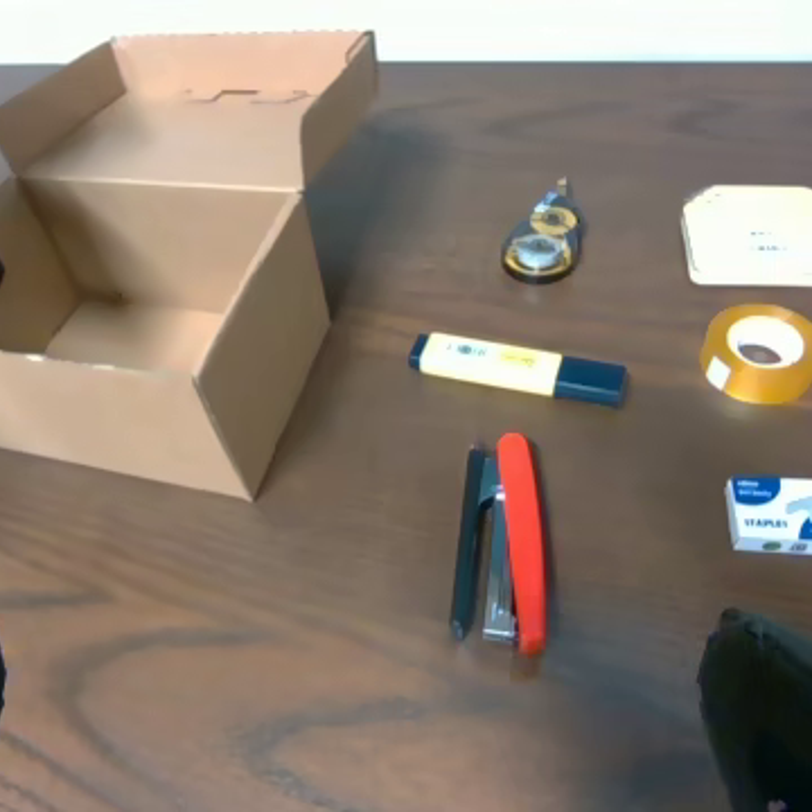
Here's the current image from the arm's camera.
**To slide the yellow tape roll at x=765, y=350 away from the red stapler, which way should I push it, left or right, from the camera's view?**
right

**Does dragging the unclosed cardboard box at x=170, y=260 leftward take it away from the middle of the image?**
yes

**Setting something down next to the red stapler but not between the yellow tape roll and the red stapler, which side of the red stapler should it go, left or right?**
left

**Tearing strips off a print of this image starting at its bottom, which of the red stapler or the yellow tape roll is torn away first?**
the red stapler

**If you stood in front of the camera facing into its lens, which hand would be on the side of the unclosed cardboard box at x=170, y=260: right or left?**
right

